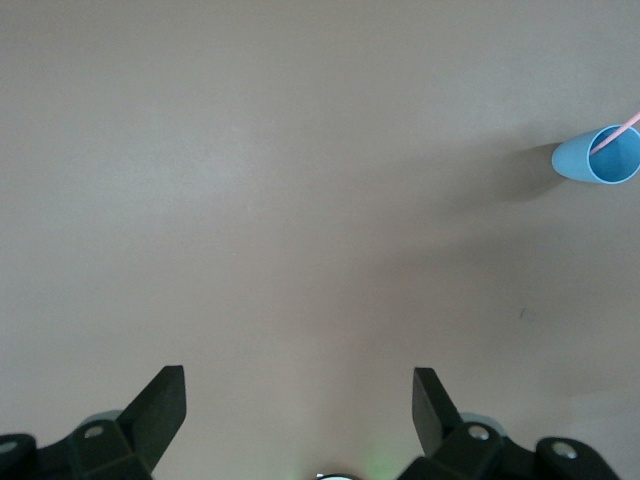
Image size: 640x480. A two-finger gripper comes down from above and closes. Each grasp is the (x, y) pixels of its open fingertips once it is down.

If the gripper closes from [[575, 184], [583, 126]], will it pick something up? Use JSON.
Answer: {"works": true}

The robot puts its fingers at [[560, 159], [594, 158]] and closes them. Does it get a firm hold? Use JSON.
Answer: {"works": true}

